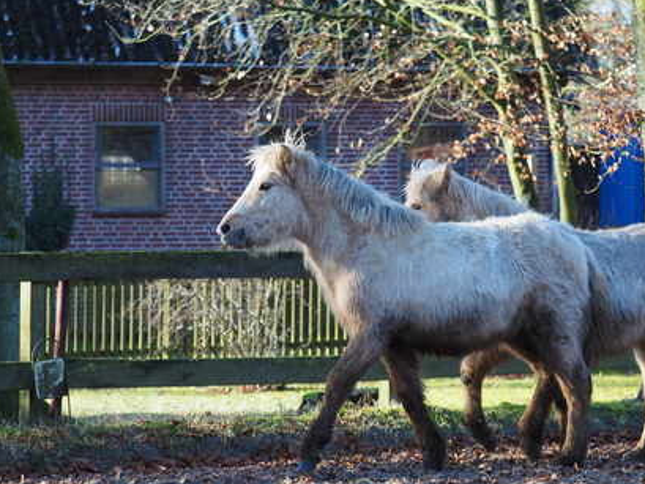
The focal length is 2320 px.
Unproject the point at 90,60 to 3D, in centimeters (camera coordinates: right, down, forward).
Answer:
(-369, -289, 3691)

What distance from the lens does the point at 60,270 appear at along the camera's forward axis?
1559cm

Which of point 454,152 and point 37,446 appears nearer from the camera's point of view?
point 37,446

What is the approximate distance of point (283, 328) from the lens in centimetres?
2377

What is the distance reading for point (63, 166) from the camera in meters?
38.1

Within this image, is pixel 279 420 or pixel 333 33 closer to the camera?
pixel 279 420

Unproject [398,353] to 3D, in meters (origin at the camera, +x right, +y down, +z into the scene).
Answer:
(0.46, 0.68, 14.05)

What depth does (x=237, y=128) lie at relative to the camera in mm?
38727

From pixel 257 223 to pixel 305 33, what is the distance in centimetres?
1426

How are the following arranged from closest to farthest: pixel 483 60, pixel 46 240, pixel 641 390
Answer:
pixel 641 390 < pixel 483 60 < pixel 46 240

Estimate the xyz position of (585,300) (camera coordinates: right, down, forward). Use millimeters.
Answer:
(1640, 363, 14451)

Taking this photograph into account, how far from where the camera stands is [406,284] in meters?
13.6

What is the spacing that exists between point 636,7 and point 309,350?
5.71 metres

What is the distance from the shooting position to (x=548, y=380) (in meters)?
14.7

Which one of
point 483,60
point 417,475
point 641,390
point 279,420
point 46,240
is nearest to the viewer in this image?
point 417,475

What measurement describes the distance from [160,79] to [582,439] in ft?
81.1

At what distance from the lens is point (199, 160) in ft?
128

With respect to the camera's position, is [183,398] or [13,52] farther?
[13,52]

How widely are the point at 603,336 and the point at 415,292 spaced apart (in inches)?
70.3

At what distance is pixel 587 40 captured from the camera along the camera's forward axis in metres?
26.3

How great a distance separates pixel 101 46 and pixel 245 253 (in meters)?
21.6

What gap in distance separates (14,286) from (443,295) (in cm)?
483

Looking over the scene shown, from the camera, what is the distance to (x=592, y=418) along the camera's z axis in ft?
57.4
